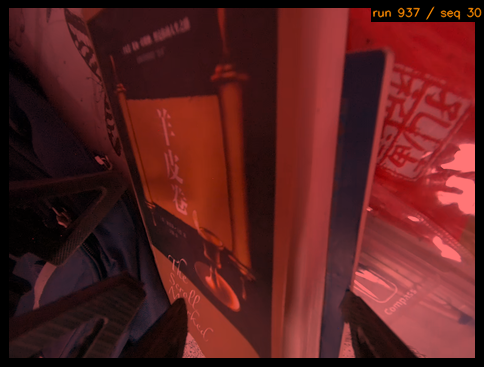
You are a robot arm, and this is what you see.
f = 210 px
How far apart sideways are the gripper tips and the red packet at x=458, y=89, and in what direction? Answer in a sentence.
I'd say 7.2 cm right.
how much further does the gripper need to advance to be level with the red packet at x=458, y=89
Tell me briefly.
Around 2.3 cm forward.
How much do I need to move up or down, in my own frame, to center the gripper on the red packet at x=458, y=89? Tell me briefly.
A correction of 8.4 cm up.
